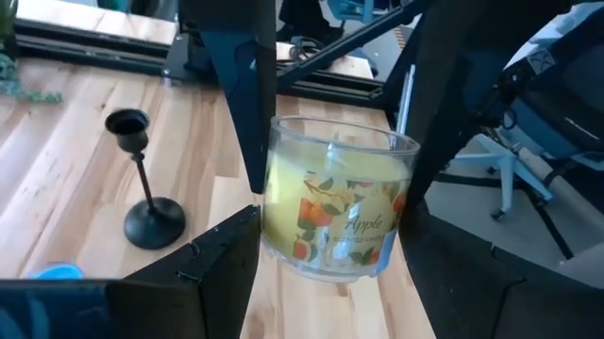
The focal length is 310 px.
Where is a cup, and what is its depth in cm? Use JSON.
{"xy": [341, 164], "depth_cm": 8.6}
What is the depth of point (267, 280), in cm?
36.8
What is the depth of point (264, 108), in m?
0.099
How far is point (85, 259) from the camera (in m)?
0.333
